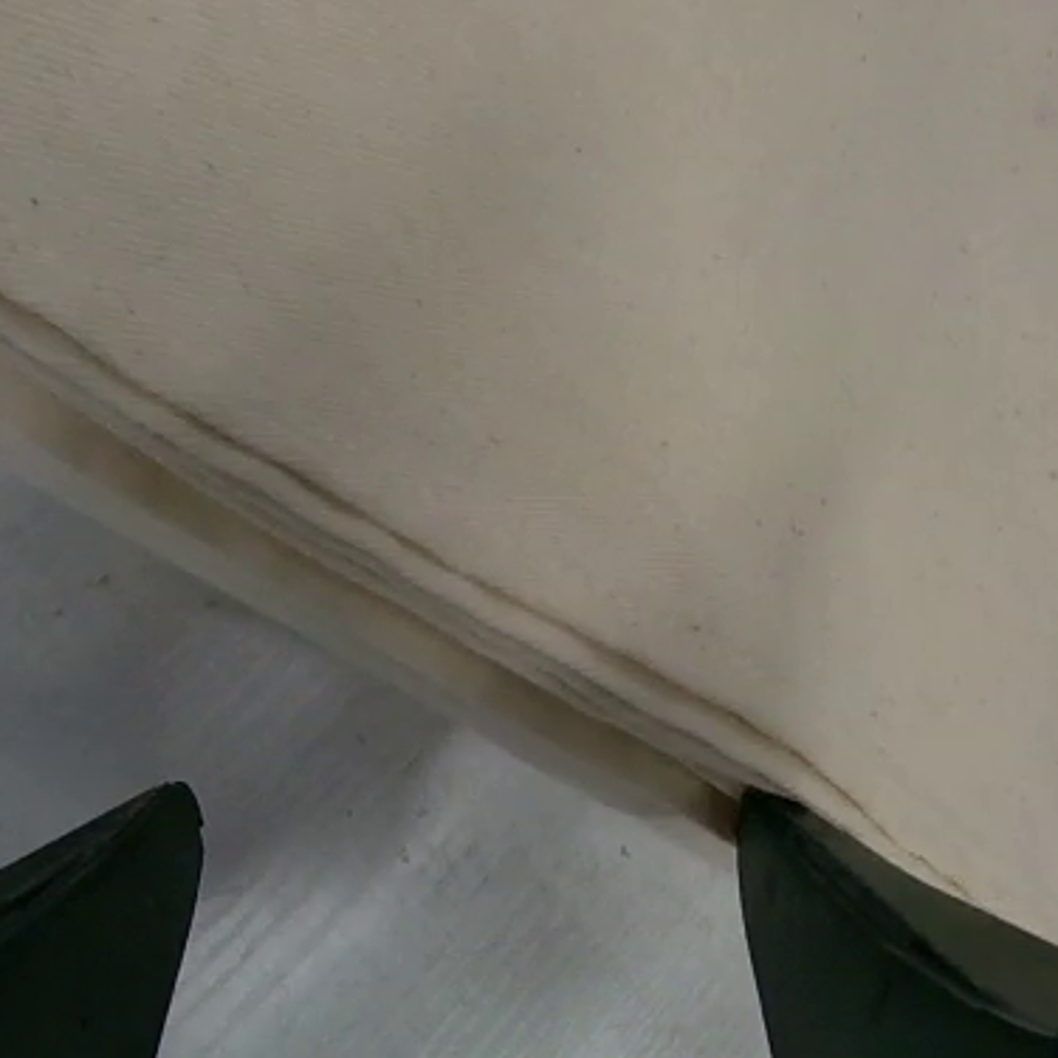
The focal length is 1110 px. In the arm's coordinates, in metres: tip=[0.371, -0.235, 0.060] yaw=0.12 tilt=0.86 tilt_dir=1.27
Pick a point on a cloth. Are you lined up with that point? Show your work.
Cloth: pixel (887, 396)
Where the gripper would land if lowered vertically: (376, 758)
Error right in the image ≈ 0.097 m
Error up in the image ≈ 0.064 m
Image right, in the arm's axes = (cos(yaw), sin(yaw)) = (cos(0.12), sin(0.12)) = (0.993, 0.120)
Image up, in the arm's axes = (-sin(yaw), cos(yaw)) = (-0.120, 0.993)
Move = error right × image right + error up × image up = 0.097 × (0.993, 0.120) + 0.064 × (-0.120, 0.993) = (0.089, 0.075) m
Goal = tip + move = (0.371, -0.235) + (0.089, 0.075) = (0.460, -0.160) m
Distance to move = √(0.089² + 0.075²) = 0.116 m
Lined up (within 0.02 m)? 0.116 ≥ 0.02, so no
